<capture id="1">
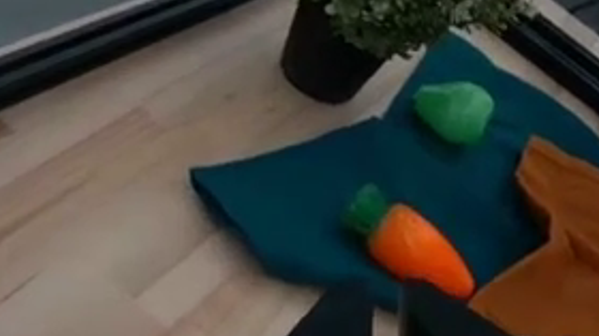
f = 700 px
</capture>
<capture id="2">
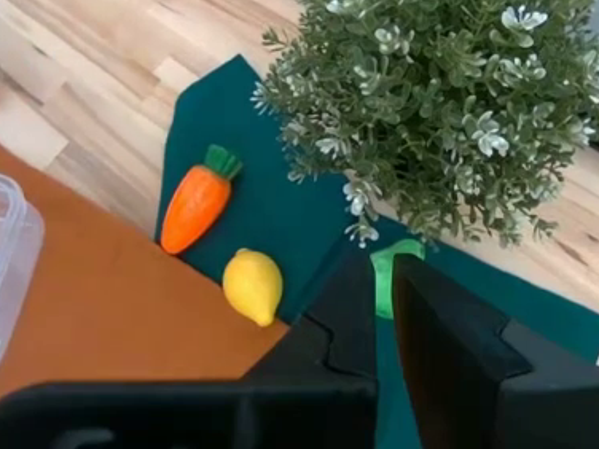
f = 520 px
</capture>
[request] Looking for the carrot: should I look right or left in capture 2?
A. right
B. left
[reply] B
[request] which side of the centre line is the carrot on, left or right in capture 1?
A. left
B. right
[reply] B
